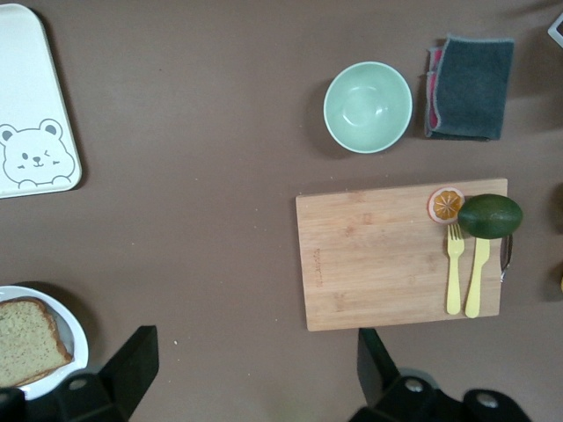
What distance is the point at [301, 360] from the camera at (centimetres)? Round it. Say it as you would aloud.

sixty-two centimetres

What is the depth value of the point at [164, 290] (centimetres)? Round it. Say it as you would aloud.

fifty-nine centimetres

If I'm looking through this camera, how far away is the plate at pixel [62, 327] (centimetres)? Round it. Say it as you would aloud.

fifty-eight centimetres

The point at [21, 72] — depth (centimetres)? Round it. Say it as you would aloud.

fifty-one centimetres

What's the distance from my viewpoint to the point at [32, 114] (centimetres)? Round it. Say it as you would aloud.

fifty-two centimetres

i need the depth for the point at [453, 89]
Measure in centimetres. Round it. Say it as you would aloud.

forty-eight centimetres

